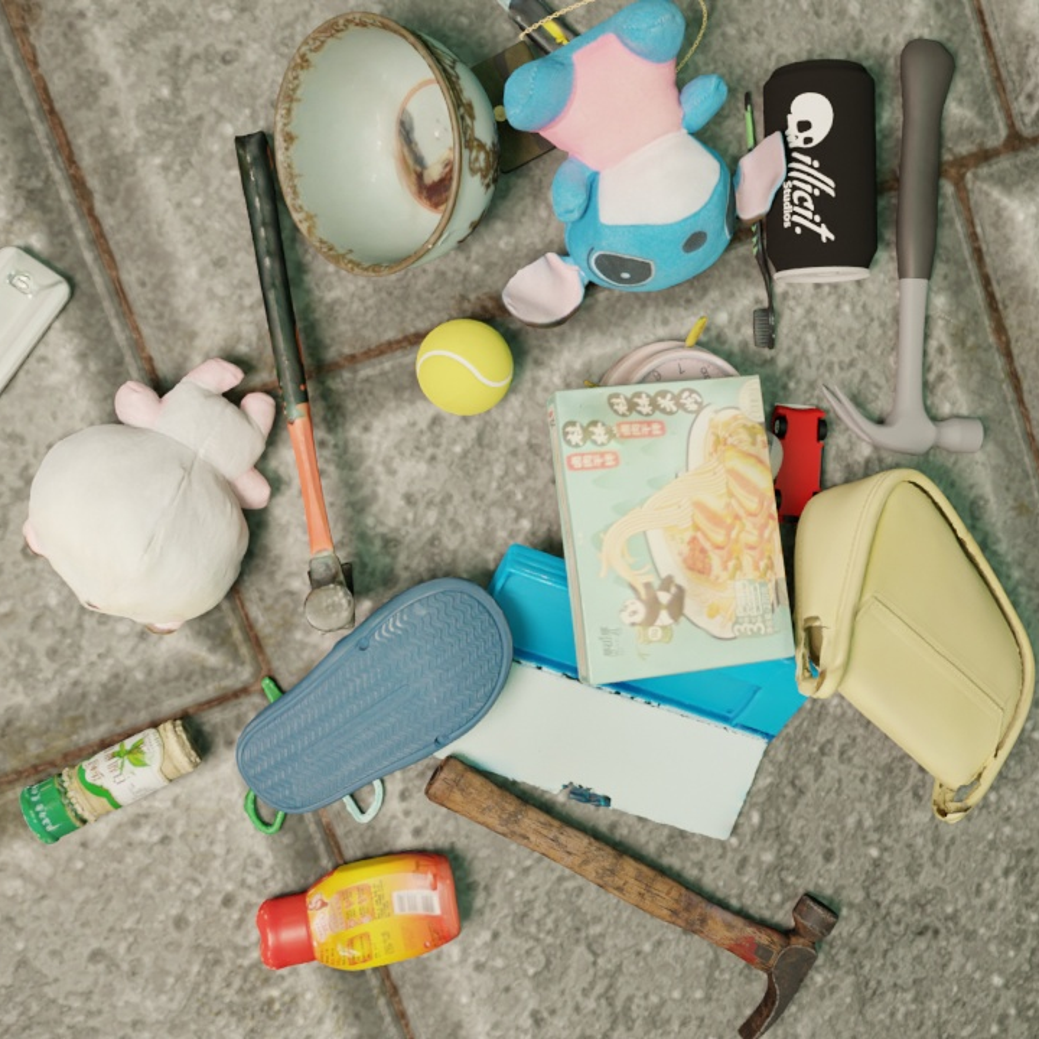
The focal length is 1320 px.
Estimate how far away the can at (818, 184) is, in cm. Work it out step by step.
Opposite edges: (820, 58), (824, 282)
Real size: about 16.1 cm
Apparent size = sqrt((824 - 820)^2 + (282 - 58)^2) = 224 px
Distance = focal length * real size / apparent size = 1320 * 16.1 / 224 = 94.9 cm
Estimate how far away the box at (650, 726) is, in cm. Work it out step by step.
Opposite edges: (493, 572), (800, 709)
Real size: about 24.4 cm
Apparent size = sqrt((800 - 493)^2 + (709 - 572)^2) = 336 px
Distance = focal length * real size / apparent size = 1320 * 24.4 / 336 = 95.9 cm
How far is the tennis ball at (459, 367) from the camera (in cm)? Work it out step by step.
Opposite edges: (415, 367), (514, 367)
Real size: about 6.8 cm
Apparent size = 514 - 415 = 99 px
Distance = focal length * real size / apparent size = 1320 * 6.8 / 99 = 90.7 cm
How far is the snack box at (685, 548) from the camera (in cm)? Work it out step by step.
Opposite edges: (652, 383), (685, 673)
Real size: about 19.6 cm
Apparent size = sqrt((685 - 652)^2 + (673 - 383)^2) = 292 px
Distance = focal length * real size / apparent size = 1320 * 19.6 / 292 = 88.6 cm
